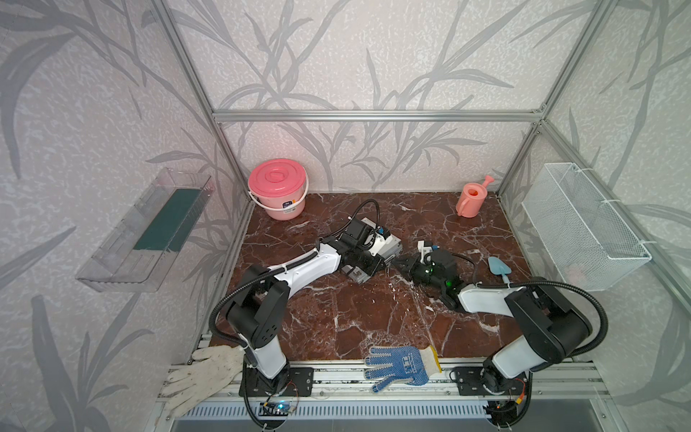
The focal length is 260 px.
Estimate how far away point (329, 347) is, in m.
0.815
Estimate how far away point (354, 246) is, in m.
0.705
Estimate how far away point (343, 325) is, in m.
0.856
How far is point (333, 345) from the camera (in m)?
0.818
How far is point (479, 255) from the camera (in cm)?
102.3
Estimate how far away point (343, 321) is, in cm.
86.8
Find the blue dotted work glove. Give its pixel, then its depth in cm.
(407, 365), 77.7 cm
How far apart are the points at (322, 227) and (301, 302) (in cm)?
32.6
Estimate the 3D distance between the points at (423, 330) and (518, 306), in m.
0.432
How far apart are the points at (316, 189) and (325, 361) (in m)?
0.744
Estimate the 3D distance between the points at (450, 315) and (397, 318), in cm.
17.8
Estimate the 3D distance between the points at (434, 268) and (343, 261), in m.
0.257
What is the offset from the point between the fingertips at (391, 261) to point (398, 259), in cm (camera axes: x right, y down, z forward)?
2.0, -1.0, -1.9
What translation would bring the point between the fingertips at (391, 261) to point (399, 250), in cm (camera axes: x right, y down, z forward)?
3.2, -3.4, 5.0
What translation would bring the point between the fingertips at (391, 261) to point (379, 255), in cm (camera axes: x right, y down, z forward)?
-4.7, -3.5, -8.3
